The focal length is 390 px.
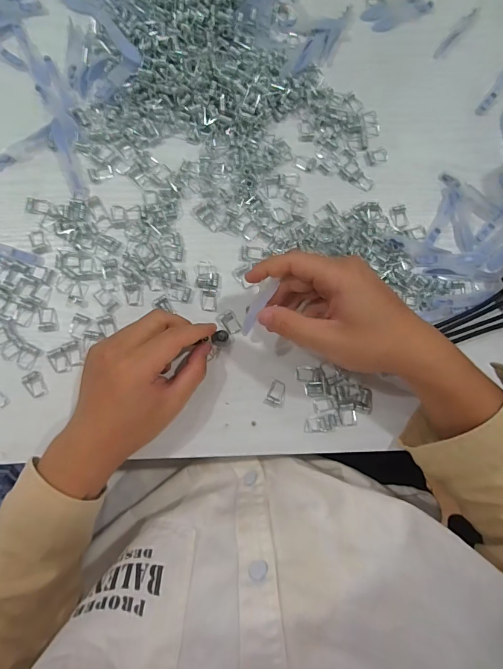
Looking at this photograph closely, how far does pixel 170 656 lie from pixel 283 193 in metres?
0.393

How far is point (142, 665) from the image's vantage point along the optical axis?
0.904 ft

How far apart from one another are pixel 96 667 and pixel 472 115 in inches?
23.31

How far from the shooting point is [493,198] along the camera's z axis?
400 millimetres

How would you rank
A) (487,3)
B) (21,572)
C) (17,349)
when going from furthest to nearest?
(487,3)
(17,349)
(21,572)

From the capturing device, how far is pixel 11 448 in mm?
372

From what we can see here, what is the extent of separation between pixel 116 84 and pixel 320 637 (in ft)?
1.688

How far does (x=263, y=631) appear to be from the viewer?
11.73 inches

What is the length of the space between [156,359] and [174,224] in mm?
153

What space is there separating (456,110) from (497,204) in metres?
0.119

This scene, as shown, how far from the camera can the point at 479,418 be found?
0.306 metres

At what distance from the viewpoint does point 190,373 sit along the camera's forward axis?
0.347 meters

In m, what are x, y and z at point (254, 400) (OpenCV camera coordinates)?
(0.003, 0.062, 0.383)

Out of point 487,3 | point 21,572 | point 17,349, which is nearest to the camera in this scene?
point 21,572

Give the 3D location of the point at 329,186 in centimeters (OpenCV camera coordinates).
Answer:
(8.3, -16.0, 39.9)

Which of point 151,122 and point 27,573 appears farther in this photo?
point 151,122

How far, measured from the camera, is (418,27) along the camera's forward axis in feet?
1.363

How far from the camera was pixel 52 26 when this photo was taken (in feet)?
1.329

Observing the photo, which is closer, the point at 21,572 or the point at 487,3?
the point at 21,572

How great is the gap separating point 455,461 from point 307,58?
433mm

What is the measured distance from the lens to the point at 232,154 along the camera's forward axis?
0.393 metres

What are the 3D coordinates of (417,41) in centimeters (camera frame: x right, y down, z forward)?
(19.2, -34.0, 41.5)

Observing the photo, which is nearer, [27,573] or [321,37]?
[27,573]
